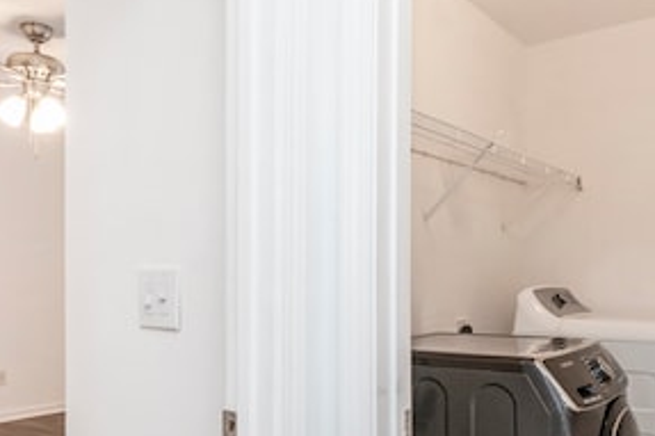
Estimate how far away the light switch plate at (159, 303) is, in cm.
123.4
